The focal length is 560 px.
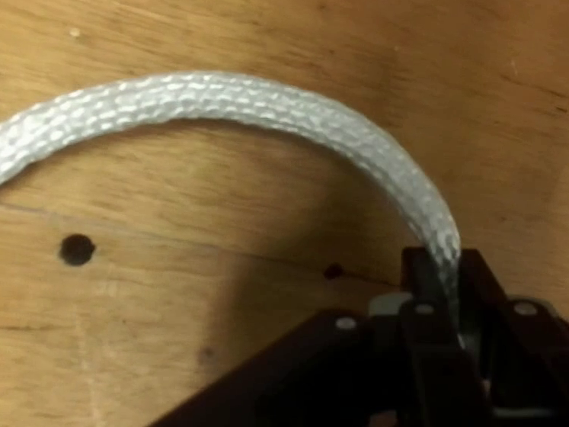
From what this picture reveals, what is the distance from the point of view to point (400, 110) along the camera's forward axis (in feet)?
0.605

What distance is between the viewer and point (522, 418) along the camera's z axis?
0.301 ft

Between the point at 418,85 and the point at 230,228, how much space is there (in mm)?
79

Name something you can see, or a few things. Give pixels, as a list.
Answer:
- white cable [218, 95]

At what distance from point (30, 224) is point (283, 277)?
76mm

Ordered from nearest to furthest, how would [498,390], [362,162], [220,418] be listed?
[220,418]
[498,390]
[362,162]

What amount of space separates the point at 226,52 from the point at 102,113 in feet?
0.141

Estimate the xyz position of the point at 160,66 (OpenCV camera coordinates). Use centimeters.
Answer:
(-3.8, -4.6, 17.8)

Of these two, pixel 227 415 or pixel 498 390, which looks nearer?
pixel 227 415

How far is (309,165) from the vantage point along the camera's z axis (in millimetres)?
181

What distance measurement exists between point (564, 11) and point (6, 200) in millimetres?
194

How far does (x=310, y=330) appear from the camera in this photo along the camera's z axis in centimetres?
11.8

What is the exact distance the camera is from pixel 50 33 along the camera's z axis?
0.176 metres

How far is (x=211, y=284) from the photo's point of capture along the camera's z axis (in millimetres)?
177

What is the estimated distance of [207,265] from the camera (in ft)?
0.580

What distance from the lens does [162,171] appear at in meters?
0.177

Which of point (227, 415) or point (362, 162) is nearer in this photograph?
point (227, 415)

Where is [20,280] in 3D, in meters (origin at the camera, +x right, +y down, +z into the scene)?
(-0.076, 0.019, 0.172)
